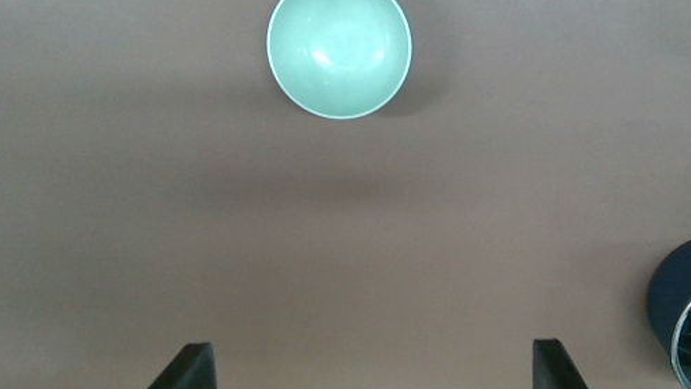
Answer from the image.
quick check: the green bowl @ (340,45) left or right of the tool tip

Should be left.

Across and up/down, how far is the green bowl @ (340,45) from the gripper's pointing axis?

Move 5.7 cm left and 12.2 cm up.

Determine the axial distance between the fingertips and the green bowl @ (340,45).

39.7 cm or so.

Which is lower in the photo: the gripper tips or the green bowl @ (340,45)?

In the photo, the gripper tips appear lower than the green bowl @ (340,45).

